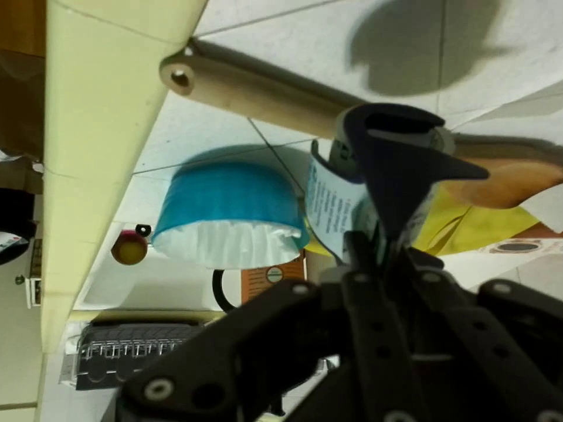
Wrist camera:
- How far away does the surface at (268, 115) sit from the point where this was shot?
- The camera sees the surface at (268, 115) at a depth of 22.0cm.
- Point to the blue bowl.
- (225, 196)
- Which is nearer in depth, the surface at (301, 245) or the surface at (463, 65)?
- In this photo, of the surface at (301, 245) and the surface at (463, 65), the one closer to the camera is the surface at (463, 65).
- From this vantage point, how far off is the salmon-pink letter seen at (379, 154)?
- I can't see the salmon-pink letter here.
